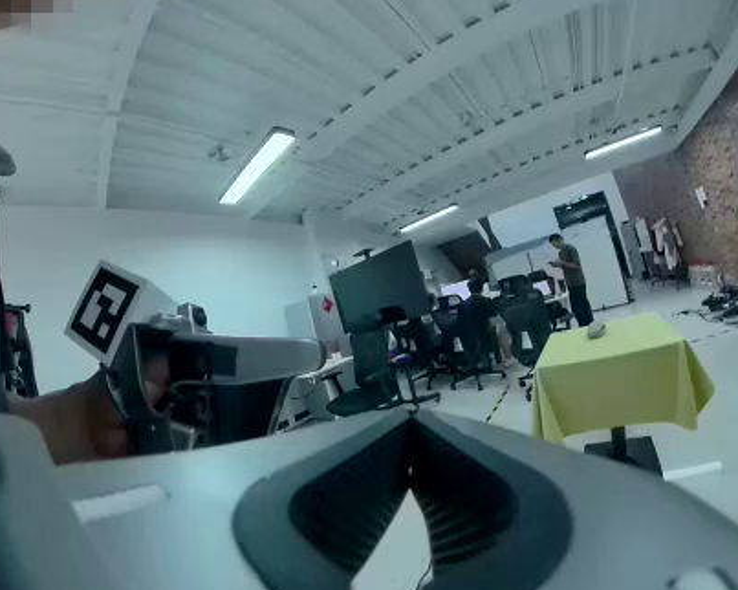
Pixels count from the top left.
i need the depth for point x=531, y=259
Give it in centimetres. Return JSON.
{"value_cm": 505.4}

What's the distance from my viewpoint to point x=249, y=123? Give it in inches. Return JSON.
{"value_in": 81.8}

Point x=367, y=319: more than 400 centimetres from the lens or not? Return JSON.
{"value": false}

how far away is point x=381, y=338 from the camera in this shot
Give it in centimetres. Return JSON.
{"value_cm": 249.9}

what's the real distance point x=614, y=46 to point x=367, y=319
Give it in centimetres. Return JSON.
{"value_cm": 353.0}

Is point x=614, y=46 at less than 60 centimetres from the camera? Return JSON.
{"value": false}

